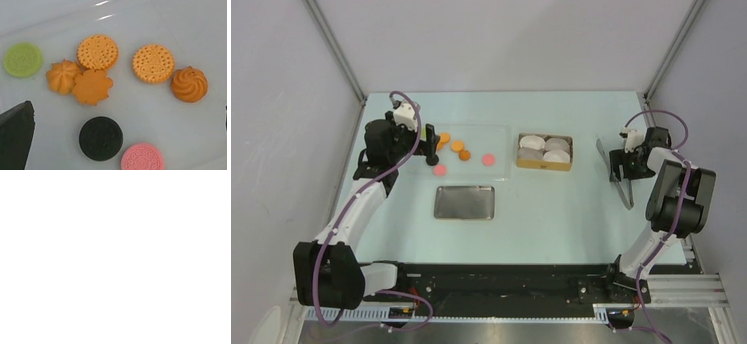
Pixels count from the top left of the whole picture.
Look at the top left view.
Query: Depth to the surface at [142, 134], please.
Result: It's about 35.9 centimetres away.
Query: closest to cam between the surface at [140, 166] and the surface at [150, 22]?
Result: Should be the surface at [140, 166].
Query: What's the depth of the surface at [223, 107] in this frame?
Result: 36.3 centimetres from the camera.
